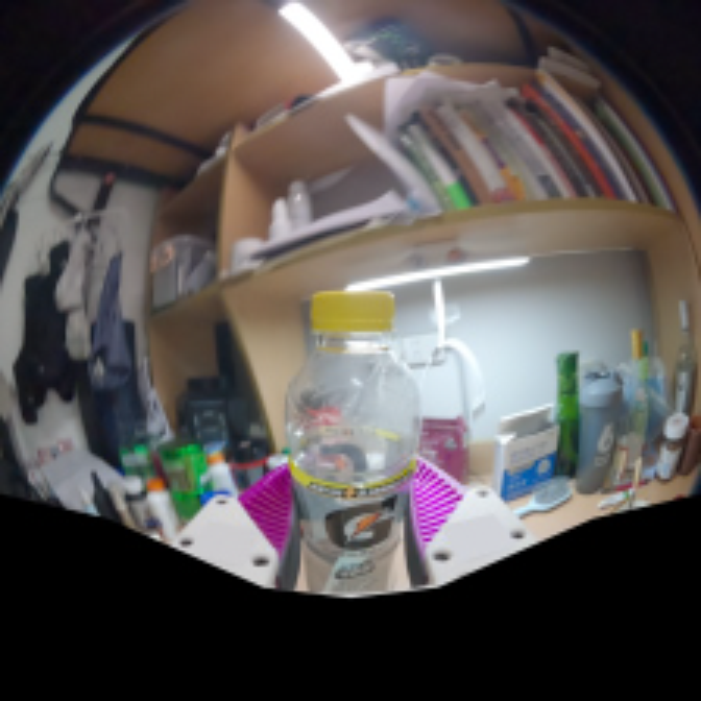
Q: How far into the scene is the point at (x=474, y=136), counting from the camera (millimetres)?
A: 296
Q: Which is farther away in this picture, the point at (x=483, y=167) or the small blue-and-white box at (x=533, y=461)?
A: small blue-and-white box at (x=533, y=461)
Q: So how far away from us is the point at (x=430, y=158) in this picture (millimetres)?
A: 357
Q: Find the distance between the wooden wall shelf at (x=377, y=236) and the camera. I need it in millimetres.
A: 332
